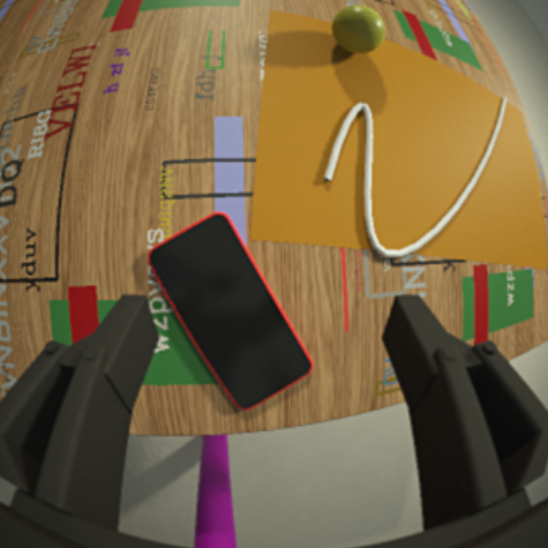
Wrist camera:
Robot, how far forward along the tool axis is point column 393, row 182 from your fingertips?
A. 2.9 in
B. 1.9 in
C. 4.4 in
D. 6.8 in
D.

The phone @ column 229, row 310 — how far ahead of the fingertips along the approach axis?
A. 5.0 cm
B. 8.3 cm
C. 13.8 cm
B.

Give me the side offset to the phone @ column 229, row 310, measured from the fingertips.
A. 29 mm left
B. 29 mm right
A.

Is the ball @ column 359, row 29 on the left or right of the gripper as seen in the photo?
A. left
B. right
B.

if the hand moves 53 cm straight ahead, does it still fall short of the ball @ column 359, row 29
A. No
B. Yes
A.

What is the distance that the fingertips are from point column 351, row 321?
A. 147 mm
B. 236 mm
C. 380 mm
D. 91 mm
A.

